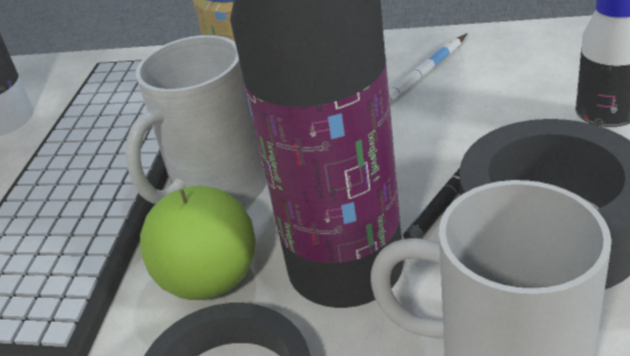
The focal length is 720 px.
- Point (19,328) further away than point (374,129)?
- Yes.
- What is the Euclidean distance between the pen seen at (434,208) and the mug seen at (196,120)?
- Roughly 169 mm.
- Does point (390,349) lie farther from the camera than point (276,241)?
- No.
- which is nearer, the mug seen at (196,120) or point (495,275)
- Point (495,275).
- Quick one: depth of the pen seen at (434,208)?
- Roughly 491 mm.
